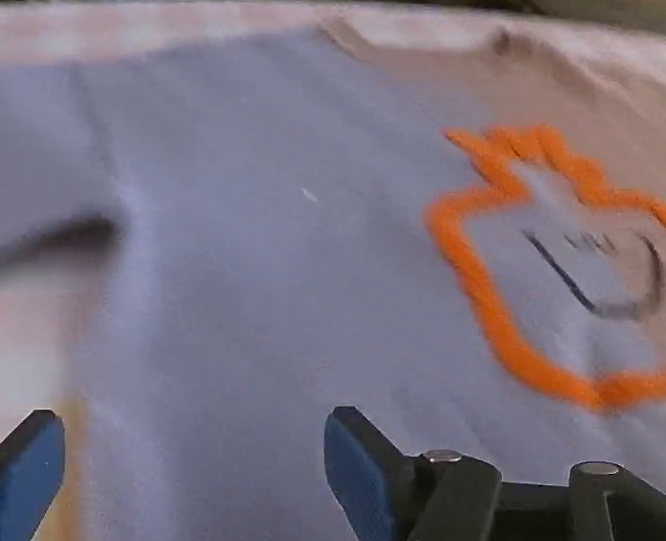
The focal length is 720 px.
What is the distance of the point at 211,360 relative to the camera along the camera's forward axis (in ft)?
0.712

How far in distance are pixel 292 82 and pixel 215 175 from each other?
9.5 centimetres

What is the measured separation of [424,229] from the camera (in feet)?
0.929

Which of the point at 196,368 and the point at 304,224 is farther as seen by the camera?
the point at 304,224

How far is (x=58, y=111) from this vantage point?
1.000 feet

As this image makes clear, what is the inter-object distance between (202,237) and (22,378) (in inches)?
3.32

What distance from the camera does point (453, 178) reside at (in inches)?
12.41

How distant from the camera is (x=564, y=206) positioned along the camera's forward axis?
0.313 metres

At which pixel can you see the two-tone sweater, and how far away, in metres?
(243, 204), 0.278 metres

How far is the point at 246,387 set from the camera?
211 mm

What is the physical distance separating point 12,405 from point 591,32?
49.6 centimetres

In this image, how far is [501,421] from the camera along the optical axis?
0.217 metres

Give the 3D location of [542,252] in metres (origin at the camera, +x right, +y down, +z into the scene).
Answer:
(0.086, -0.007, 0.284)

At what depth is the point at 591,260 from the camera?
28.7 centimetres

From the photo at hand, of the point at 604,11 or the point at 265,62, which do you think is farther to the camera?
the point at 604,11

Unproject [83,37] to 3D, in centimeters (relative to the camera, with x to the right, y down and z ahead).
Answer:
(-14.6, -14.0, 39.4)

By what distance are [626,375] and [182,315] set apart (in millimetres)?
156

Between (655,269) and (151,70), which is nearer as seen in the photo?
(655,269)
